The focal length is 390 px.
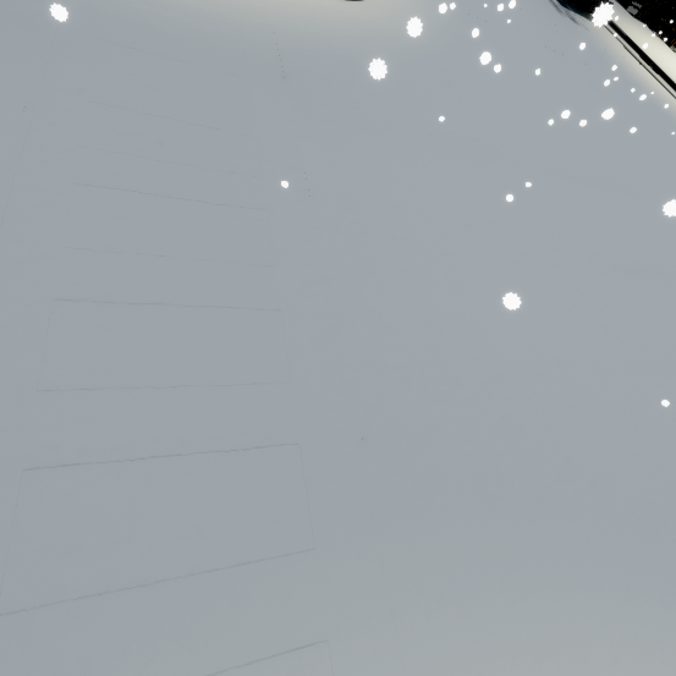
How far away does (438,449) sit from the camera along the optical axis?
3700 mm

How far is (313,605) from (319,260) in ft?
10.9

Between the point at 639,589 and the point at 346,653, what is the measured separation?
9.93 ft

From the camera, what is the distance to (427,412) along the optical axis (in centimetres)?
390

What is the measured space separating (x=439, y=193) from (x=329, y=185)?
1889mm

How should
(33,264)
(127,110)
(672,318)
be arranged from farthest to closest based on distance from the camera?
(672,318) > (127,110) > (33,264)

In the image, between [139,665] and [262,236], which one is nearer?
[139,665]

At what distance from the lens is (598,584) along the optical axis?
3429 millimetres

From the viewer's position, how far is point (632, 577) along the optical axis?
3.58 meters

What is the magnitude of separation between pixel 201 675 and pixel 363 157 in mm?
6171

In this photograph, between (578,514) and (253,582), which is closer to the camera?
(253,582)

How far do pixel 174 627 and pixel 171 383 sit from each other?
1708 millimetres

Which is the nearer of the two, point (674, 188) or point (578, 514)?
point (578, 514)

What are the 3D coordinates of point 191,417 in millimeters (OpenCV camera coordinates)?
(-1163, 641, 3146)

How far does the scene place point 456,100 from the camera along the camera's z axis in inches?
329

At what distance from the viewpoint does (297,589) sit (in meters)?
2.71

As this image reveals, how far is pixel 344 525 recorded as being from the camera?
306 cm

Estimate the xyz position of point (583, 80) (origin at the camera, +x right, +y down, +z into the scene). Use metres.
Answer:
(7.97, -8.30, 12.75)

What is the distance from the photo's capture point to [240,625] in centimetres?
252

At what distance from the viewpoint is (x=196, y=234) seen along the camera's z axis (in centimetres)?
419

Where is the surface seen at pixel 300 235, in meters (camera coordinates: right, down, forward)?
(-0.43, -1.19, 4.67)

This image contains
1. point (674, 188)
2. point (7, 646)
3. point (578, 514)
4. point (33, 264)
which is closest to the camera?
point (7, 646)

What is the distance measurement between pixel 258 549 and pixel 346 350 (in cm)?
198
